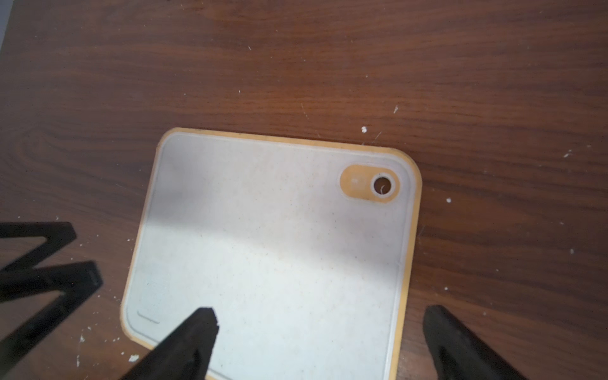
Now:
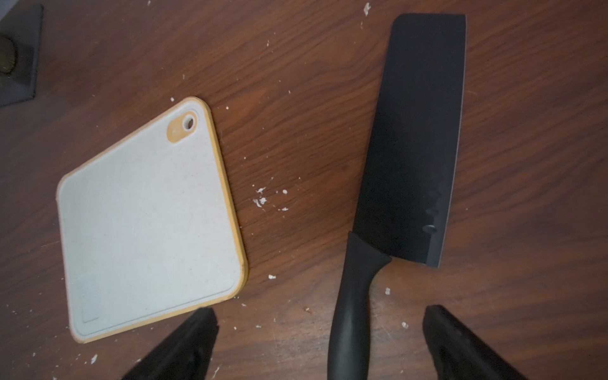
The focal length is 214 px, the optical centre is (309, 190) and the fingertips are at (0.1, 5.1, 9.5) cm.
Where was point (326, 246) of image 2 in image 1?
out of view
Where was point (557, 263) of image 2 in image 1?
out of view
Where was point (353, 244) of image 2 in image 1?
out of view
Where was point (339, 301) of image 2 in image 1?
out of view
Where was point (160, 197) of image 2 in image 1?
[295, 249]
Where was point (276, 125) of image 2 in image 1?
[523, 283]
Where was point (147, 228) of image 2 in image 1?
[260, 272]
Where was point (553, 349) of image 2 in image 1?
out of view
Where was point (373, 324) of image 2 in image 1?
out of view
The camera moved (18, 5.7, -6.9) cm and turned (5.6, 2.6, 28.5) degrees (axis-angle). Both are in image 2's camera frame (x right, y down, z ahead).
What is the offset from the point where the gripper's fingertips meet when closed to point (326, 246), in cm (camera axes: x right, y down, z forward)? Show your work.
In image 1: out of view, so can't triangulate
Estimated depth ≈ 18.6 cm
Right of the camera ≈ 1.4 cm
Down from the camera ≈ 4.5 cm
From the fingertips = (right, down, depth) - fingertips = (1.4, 4.5, 18.6) - (0.1, 5.1, 9.5) = (1.3, -0.6, 9.1) cm
Is that point where the fingertips would close? no
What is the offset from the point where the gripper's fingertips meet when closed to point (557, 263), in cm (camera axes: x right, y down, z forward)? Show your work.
In image 1: out of view, so can't triangulate
Estimated depth ≈ 13.8 cm
Right of the camera ≈ 16.1 cm
Down from the camera ≈ 4.4 cm
From the fingertips = (right, down, depth) - fingertips = (16.1, 4.4, 13.8) - (0.1, 5.1, 9.5) = (16.0, -0.7, 4.3) cm
Is that point where the fingertips would close? no
